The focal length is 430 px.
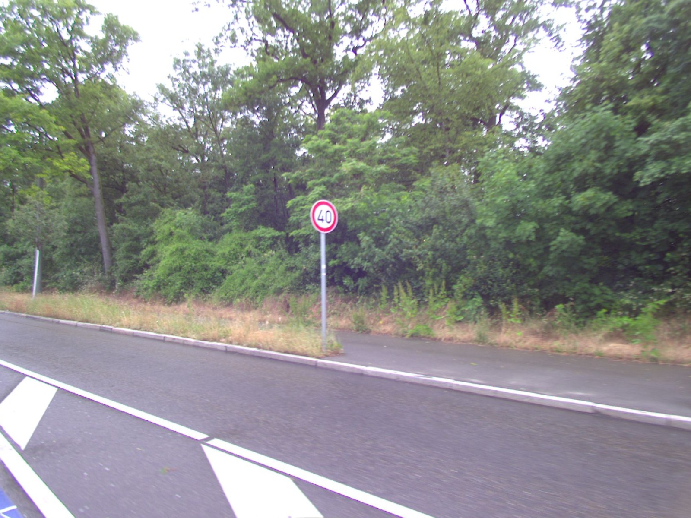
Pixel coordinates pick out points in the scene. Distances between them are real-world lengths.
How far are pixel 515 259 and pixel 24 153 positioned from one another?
23.9 meters

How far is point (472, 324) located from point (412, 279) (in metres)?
2.35

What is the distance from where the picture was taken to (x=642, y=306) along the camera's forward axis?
10248mm

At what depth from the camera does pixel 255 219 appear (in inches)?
1038

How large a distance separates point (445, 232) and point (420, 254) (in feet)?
3.17

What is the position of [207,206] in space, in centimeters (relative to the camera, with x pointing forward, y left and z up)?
(3911, 1282, 468)

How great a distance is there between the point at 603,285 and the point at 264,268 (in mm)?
11664

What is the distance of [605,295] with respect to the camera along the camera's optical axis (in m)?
10.7

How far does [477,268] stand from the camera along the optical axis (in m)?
11.9

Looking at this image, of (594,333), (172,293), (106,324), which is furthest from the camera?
(172,293)

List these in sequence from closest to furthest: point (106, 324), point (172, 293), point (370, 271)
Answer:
point (106, 324) < point (370, 271) < point (172, 293)

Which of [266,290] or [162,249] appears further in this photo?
[162,249]

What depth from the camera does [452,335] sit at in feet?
35.3

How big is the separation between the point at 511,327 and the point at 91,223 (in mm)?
28684

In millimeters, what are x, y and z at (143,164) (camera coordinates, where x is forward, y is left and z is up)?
(24873, 12052, 5480)

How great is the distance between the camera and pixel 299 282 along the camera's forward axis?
16098 millimetres

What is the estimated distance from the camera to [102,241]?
2639 centimetres

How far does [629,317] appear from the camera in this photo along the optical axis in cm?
935

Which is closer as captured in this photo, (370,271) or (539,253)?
(539,253)

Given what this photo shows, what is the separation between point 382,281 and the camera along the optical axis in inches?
523

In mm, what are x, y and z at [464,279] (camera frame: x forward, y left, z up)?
(12040, -3237, -546)

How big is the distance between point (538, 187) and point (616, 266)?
2.76m

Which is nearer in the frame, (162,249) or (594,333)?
(594,333)
